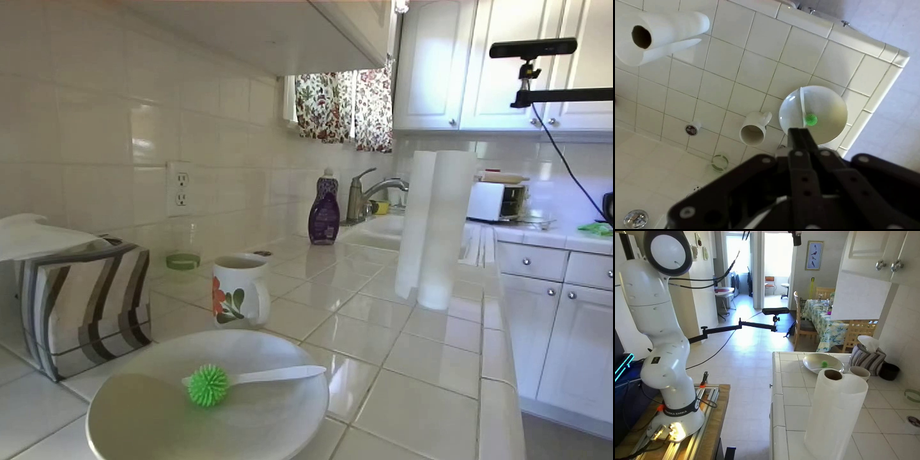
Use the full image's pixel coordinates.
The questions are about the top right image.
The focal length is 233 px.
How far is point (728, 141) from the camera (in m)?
0.887
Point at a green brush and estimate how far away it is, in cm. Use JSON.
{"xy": [811, 120], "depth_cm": 75.7}
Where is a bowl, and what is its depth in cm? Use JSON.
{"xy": [827, 117], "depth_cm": 75.7}
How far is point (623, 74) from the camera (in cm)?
83.3
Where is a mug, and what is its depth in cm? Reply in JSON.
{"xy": [753, 132], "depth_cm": 77.7}
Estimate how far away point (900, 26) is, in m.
1.480
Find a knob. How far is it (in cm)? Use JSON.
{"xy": [636, 218], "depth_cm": 33.5}
